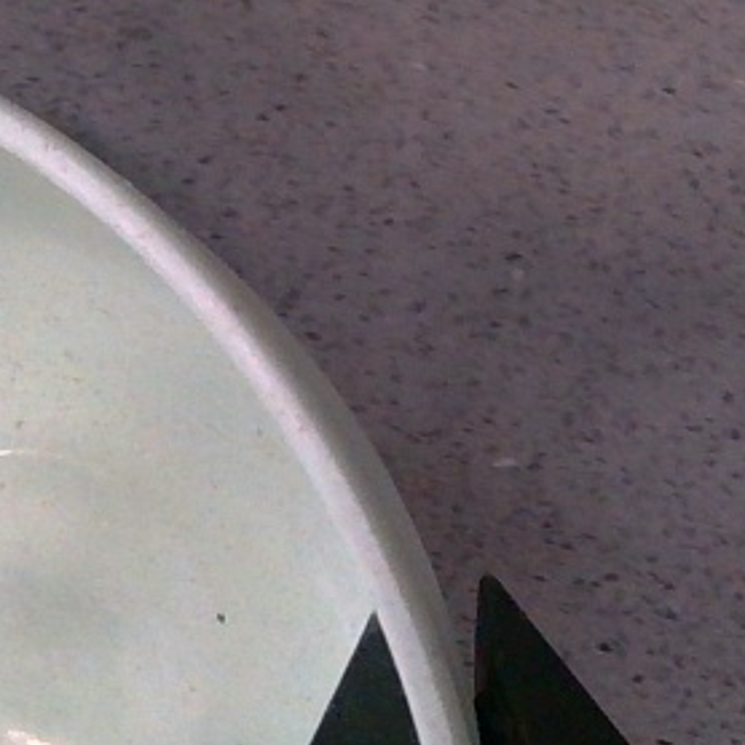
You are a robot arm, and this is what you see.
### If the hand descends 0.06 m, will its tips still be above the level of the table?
yes

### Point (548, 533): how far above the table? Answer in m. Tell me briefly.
Its height is 0.000 m.

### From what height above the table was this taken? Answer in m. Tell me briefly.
The camera is at 0.239 m.

